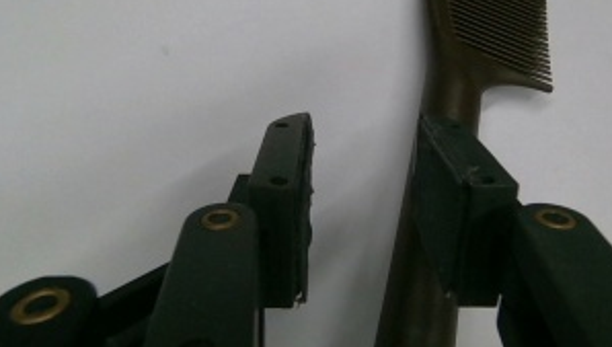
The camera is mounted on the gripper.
Comparing the surface at (173, 181) with the dark brown plastic comb at (473, 29), the nearer to the camera is the surface at (173, 181).
distance from the dark brown plastic comb at (473, 29) to the surface at (23, 111) is roughly fifteen centimetres
In this image, the depth of the surface at (512, 292) is roughly seven centimetres.
